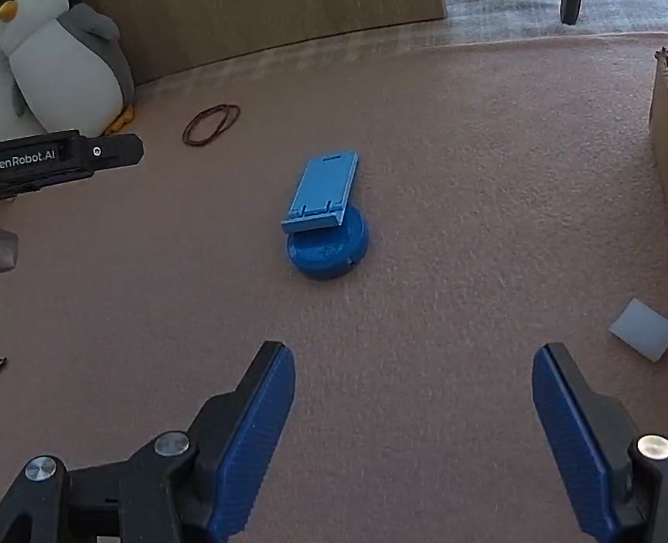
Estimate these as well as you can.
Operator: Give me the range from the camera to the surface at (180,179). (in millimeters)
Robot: 391
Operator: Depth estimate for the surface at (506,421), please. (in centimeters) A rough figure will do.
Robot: 21
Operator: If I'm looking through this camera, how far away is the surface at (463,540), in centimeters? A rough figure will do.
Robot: 19
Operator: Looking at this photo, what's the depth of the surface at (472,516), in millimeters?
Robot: 192
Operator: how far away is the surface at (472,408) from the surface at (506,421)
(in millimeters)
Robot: 18
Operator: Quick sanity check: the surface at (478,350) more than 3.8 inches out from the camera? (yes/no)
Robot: Yes
